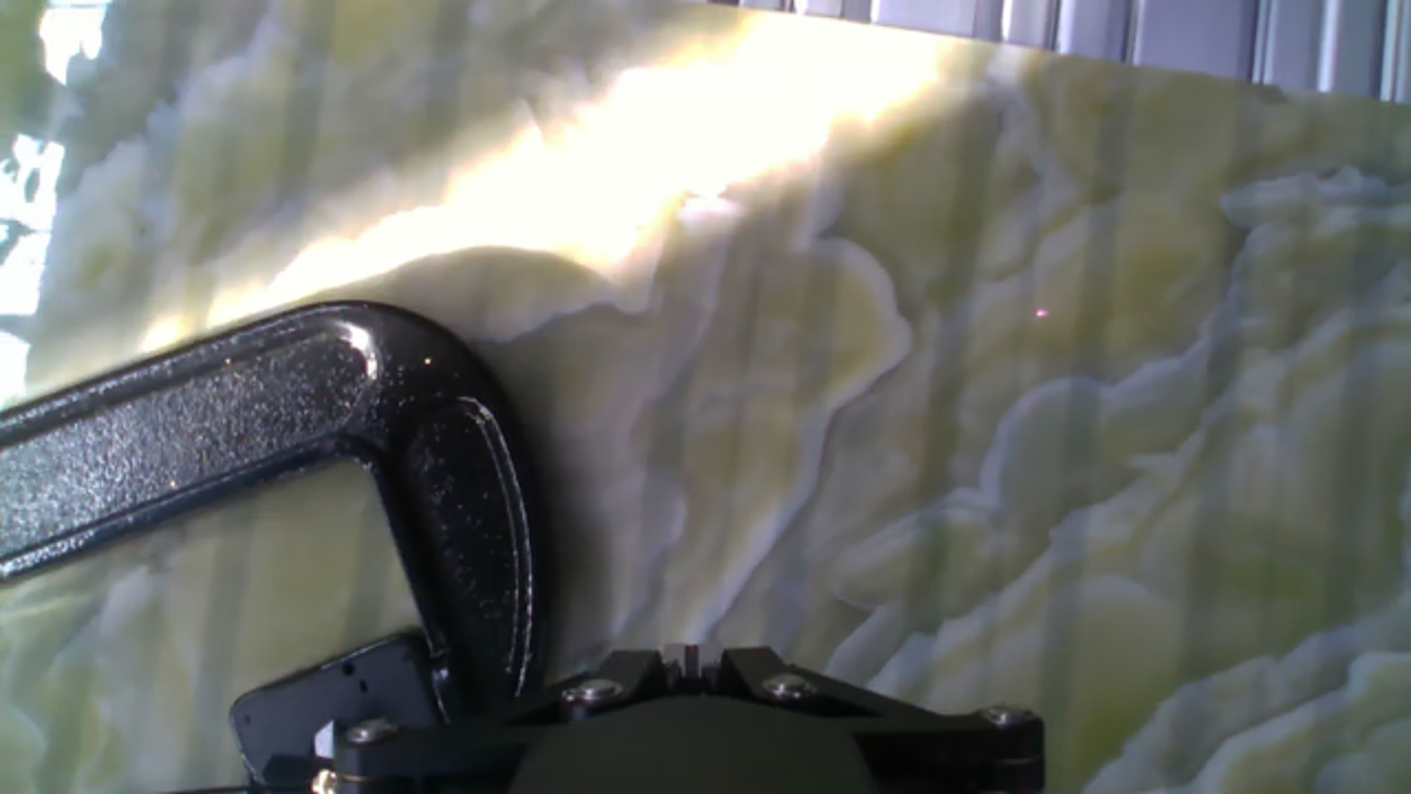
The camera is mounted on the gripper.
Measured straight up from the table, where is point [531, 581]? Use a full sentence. Relative to the table, the height of point [531, 581] is 0.7 inches.
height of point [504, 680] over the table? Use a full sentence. Measured up from the table, point [504, 680] is at 0.8 inches.
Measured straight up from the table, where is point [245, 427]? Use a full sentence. Relative to the table, the height of point [245, 427] is 0.6 inches.
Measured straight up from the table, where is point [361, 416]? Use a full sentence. Point [361, 416] is 0.7 inches above the table.
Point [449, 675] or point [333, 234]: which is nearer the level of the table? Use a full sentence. Of point [449, 675] and point [333, 234], point [333, 234] is lower.
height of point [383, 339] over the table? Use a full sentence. Measured up from the table, point [383, 339] is at 0.6 inches.
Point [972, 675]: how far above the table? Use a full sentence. Point [972, 675] is 0.0 inches above the table.
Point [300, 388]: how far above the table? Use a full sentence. Relative to the table, the height of point [300, 388] is 0.6 inches.
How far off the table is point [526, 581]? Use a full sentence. Point [526, 581] is 0.7 inches above the table.
